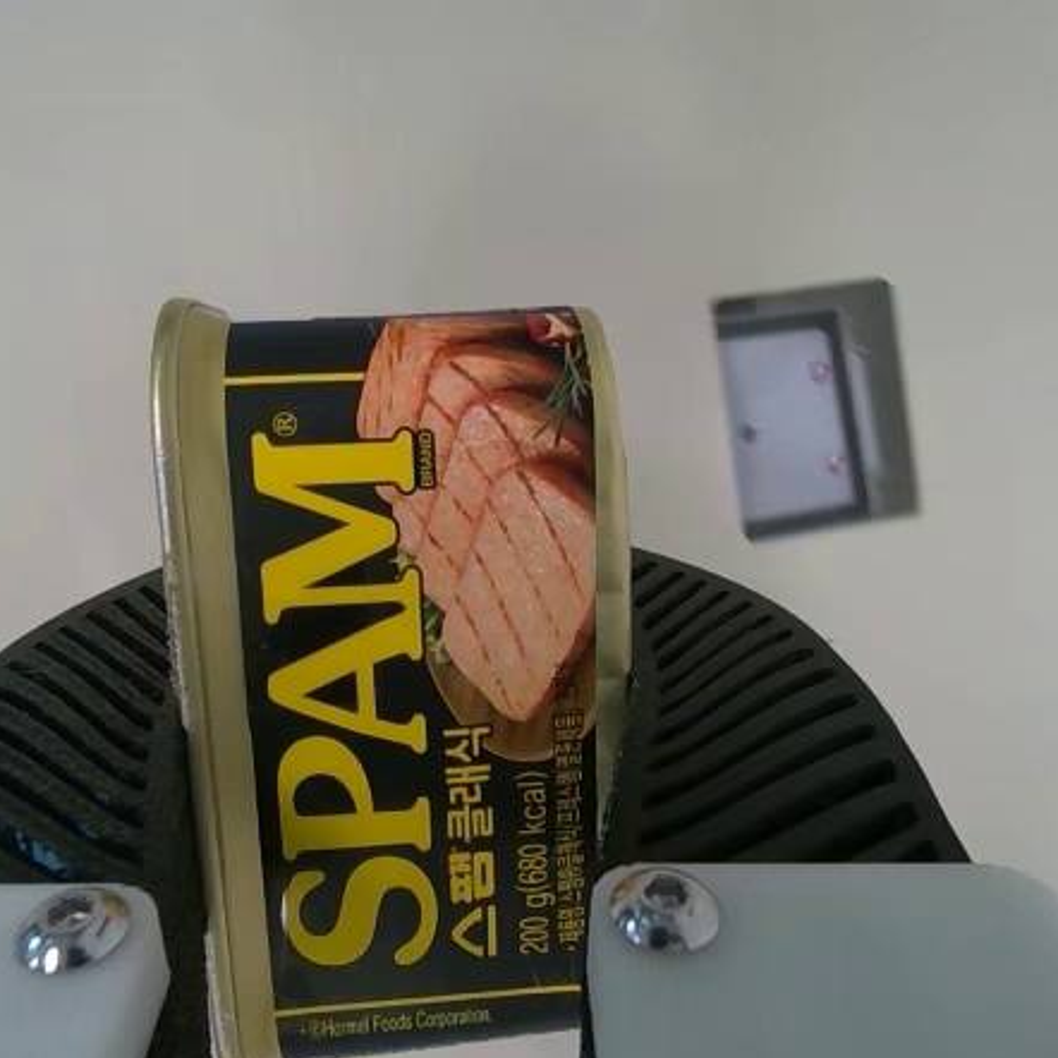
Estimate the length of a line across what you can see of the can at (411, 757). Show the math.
True size ≈ 7.6 cm
Opposite edges: (380, 319), (432, 1045)
Size in the image = √((432 − 380)² + (1045 − 319)²) = 728 px
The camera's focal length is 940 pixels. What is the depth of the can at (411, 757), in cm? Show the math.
Distance from the camera = focal length × true size ÷ size in the image = 940 × 7.6 ÷ 728 = 9.8 cm
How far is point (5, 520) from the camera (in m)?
0.199
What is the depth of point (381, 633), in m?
0.093
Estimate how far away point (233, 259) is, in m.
0.207
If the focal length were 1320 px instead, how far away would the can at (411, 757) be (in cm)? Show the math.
Distance from the camera = focal length × true size ÷ size in the image = 1320 × 7.6 ÷ 728 = 13.8 cm
